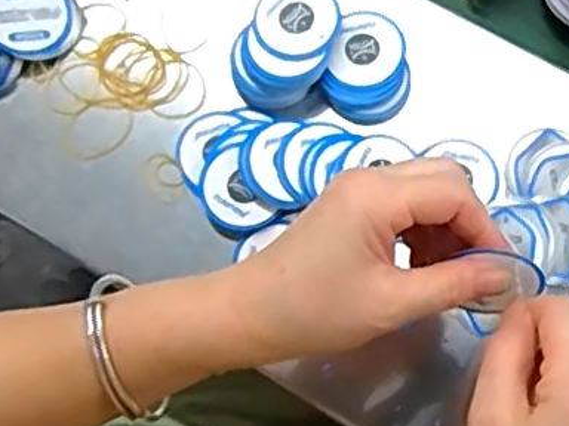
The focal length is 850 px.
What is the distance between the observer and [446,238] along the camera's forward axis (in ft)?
1.239

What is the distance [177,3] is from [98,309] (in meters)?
0.227

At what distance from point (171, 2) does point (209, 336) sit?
0.254 metres

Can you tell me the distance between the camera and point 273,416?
57.7 cm

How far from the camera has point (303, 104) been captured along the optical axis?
1.645ft

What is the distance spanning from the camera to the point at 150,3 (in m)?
0.529

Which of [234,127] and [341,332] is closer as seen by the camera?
[341,332]

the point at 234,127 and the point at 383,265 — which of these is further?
the point at 234,127

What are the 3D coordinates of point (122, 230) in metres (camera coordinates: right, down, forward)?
(-0.088, 0.009, 0.495)

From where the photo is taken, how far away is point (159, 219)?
19.46 inches

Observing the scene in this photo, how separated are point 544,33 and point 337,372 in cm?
25.8

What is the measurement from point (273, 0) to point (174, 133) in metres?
0.096

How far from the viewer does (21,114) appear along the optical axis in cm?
52.1

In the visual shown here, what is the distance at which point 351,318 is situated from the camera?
0.333 meters

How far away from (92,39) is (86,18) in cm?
1.4

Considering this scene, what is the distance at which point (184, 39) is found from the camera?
1.699ft

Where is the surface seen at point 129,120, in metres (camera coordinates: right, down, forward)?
(-0.087, -0.054, 0.511)

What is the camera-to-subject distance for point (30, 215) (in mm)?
499

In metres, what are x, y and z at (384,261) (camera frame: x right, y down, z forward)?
(0.041, 0.019, 0.336)

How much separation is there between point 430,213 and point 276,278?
0.218 feet
